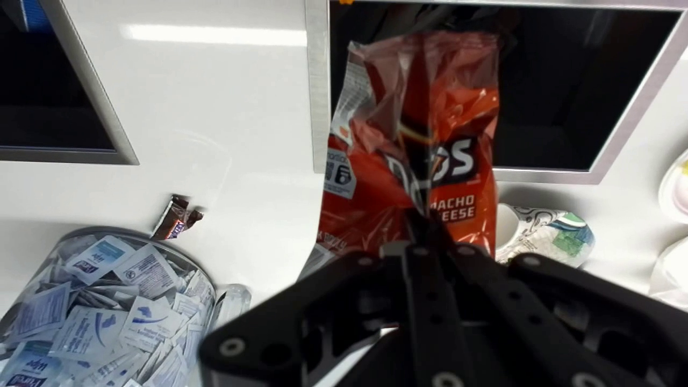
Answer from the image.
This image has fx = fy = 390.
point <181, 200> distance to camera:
0.448 m
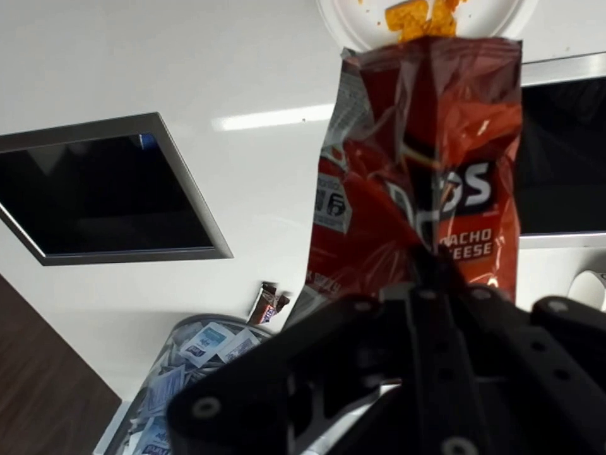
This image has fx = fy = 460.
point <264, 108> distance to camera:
0.412 m
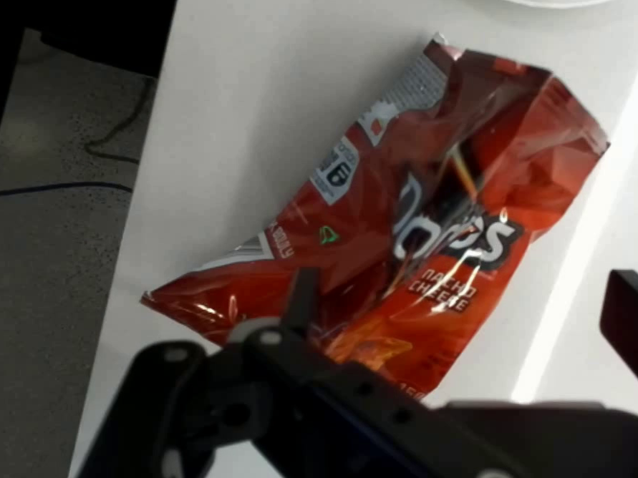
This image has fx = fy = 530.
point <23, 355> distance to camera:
1.213 m
